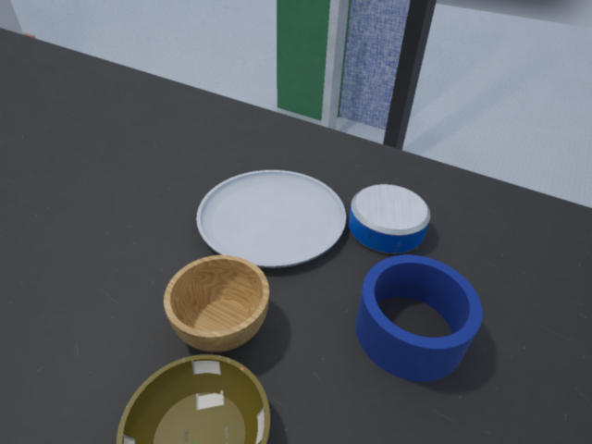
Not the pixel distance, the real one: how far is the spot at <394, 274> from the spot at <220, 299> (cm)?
16.0 centimetres
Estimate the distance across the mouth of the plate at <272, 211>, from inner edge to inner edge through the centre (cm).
15.9 centimetres
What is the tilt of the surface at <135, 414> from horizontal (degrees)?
66 deg
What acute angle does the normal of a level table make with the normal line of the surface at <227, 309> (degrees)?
0 deg
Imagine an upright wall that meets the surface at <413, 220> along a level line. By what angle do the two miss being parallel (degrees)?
89 deg
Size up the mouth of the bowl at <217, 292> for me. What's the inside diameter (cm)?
7.4 centimetres
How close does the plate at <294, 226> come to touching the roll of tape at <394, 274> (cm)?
6.3 centimetres
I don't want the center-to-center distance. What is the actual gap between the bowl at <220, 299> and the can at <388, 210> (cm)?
12.9 centimetres
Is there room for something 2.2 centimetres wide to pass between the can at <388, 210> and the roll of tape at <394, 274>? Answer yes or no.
yes
